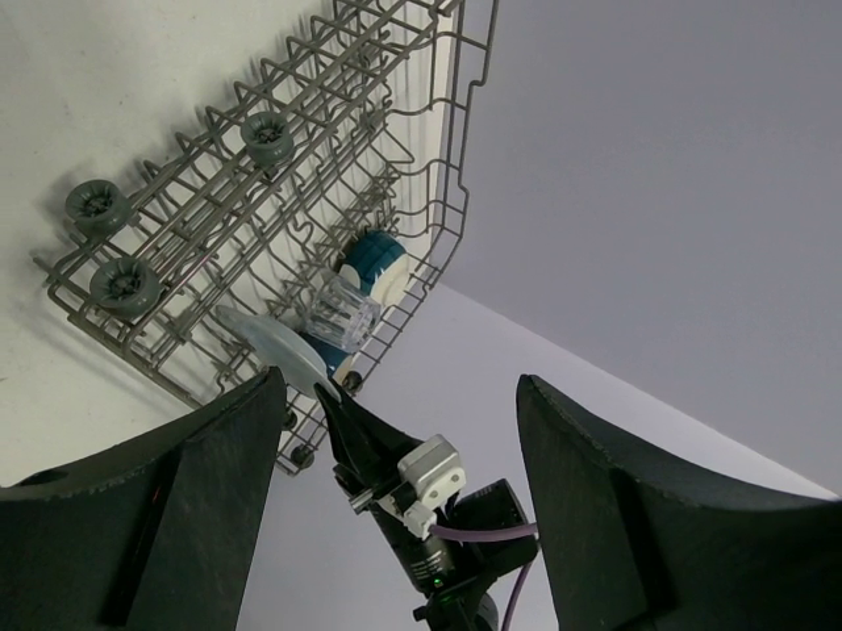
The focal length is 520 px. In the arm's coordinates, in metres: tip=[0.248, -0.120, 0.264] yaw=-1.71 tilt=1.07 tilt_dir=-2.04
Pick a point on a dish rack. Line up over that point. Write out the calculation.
Dish rack: pixel (305, 207)
Where the gripper would land: left of the picture
Offset right in the picture: about 0.178 m
Offset up in the picture: about -0.301 m
Picture right, in the arm's axes = (cos(yaw), sin(yaw)) = (cos(-1.71), sin(-1.71)) = (-0.139, -0.990)
Picture up, in the arm's axes = (-sin(yaw), cos(yaw)) = (0.990, -0.139)
Move = offset right * picture right + offset up * picture up = 0.178 * (-0.139, -0.990) + (-0.301) * (0.990, -0.139) = (-0.323, -0.134) m
Target = tip + move = (0.248, -0.120) + (-0.323, -0.134) = (-0.075, -0.254) m
Distance to move = sqrt((-0.323)^2 + (-0.134)^2) = 0.350 m
Lined up already (within 0.02 m)? 0.350 >= 0.02, so no
